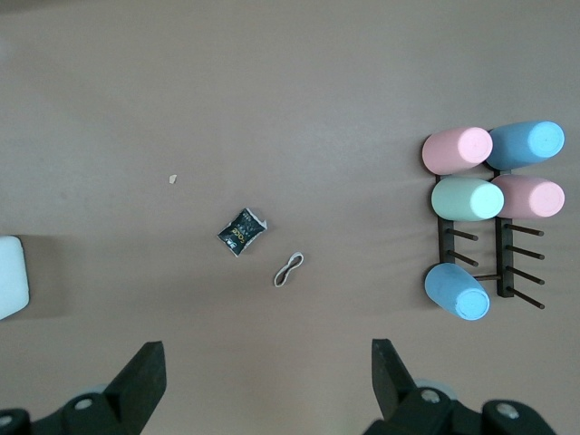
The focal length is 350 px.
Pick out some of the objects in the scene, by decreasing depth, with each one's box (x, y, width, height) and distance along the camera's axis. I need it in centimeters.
1. white rubber band: [274, 252, 30, 35], 65.7 cm
2. black cup rack: [438, 169, 107, 140], 63.6 cm
3. white plastic object: [0, 236, 29, 83], 62.2 cm
4. black snack packet: [218, 208, 49, 48], 62.1 cm
5. blue plastic cup: [425, 263, 65, 58], 54.6 cm
6. mint green cup: [431, 177, 73, 44], 54.5 cm
7. blue plastic cup: [487, 121, 78, 49], 52.2 cm
8. pink plastic cup: [492, 174, 73, 44], 51.9 cm
9. pink plastic cup: [422, 127, 70, 48], 51.9 cm

